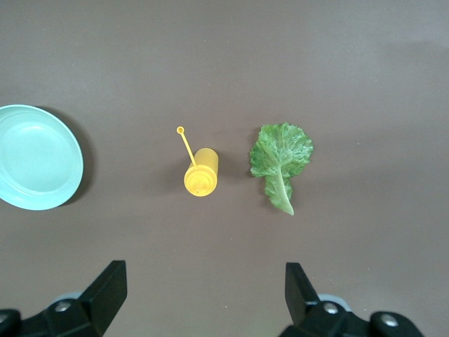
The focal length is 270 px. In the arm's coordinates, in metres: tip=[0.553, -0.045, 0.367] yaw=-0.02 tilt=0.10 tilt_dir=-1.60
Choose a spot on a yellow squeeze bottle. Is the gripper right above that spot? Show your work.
Yellow squeeze bottle: pixel (200, 178)
Spot straight below the gripper: (217, 176)
Offset right in the image ≈ -0.023 m
Offset up in the image ≈ 0.001 m
Image right, in the arm's axes = (cos(yaw), sin(yaw)) = (cos(-0.02), sin(-0.02)) = (1.000, -0.020)
Image up, in the arm's axes = (-sin(yaw), cos(yaw)) = (0.020, 1.000)
Move = offset right * image right + offset up * image up = -0.023 * (1.000, -0.020) + 0.001 * (0.020, 1.000) = (-0.023, 0.001) m
New position = tip + move = (0.553, -0.045) + (-0.023, 0.001) = (0.530, -0.044) m
Length of the move = sqrt((-0.023)^2 + 0.001^2) = 0.023 m
Lined up (within 0.02 m)? 0.023 >= 0.02, so no
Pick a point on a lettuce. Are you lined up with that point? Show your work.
Lettuce: pixel (283, 149)
Spot straight below the gripper: (217, 176)
Offset right in the image ≈ 0.120 m
Offset up in the image ≈ 0.018 m
Image right, in the arm's axes = (cos(yaw), sin(yaw)) = (cos(-0.02), sin(-0.02)) = (1.000, -0.020)
Image up, in the arm's axes = (-sin(yaw), cos(yaw)) = (0.020, 1.000)
Move = offset right * image right + offset up * image up = 0.120 * (1.000, -0.020) + 0.018 * (0.020, 1.000) = (0.120, 0.016) m
New position = tip + move = (0.553, -0.045) + (0.120, 0.016) = (0.673, -0.029) m
Length of the move = sqrt(0.120^2 + 0.016^2) = 0.121 m
Lined up (within 0.02 m)? 0.121 >= 0.02, so no
